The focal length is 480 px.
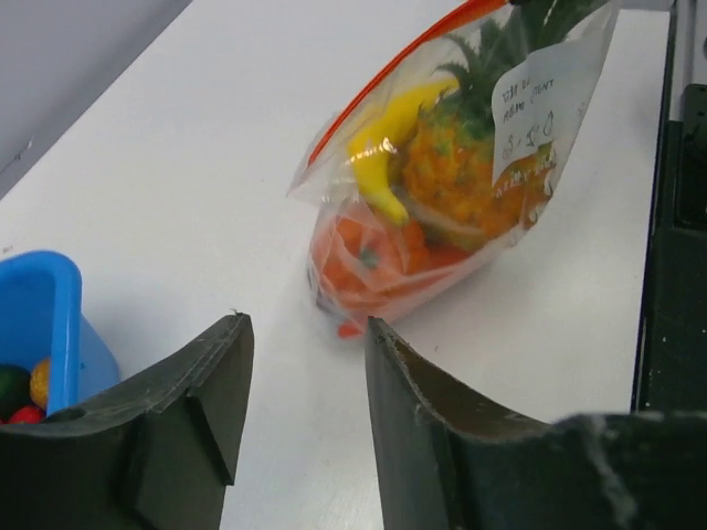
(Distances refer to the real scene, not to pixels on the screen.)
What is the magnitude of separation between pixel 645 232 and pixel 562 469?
0.48 metres

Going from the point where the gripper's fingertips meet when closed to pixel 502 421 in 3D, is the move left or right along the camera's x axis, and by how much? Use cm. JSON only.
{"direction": "right", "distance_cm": 3.7}

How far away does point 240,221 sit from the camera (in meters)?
0.50

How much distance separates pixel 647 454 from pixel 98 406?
7.4cm

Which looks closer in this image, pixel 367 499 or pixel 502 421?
pixel 502 421

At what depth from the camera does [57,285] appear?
0.32 meters

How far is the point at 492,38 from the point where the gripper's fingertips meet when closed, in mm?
152

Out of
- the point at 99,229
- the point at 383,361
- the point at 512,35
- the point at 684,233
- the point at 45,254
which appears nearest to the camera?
the point at 383,361

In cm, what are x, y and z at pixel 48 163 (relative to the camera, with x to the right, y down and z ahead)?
(-39.7, -13.1, 59.3)

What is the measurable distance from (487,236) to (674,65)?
0.46 m

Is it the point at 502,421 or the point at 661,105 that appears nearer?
the point at 502,421

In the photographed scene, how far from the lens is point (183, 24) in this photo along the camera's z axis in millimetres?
752

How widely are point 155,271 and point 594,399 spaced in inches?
16.12

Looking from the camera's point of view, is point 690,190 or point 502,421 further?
point 690,190

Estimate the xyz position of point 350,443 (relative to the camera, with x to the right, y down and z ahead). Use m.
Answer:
(-0.003, 0.136, 0.364)

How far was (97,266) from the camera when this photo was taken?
489 millimetres

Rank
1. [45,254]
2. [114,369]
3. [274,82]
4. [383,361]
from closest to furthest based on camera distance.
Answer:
1. [383,361]
2. [45,254]
3. [114,369]
4. [274,82]

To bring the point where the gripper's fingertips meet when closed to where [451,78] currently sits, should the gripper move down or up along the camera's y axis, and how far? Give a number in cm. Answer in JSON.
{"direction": "up", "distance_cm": 10.1}

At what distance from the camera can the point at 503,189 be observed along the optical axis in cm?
26.8

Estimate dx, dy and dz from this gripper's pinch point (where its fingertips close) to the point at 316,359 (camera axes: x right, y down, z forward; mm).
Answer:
(-17, 62, 257)

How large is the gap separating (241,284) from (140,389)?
37.9cm

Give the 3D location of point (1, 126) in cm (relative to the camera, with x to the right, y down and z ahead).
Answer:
(-45.9, -18.1, 59.1)

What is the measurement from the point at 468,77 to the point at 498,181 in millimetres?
65

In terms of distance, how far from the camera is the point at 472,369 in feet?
1.28

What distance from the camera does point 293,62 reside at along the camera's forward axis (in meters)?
0.66

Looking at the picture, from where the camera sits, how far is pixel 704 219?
440 mm

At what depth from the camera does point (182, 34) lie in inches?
28.93
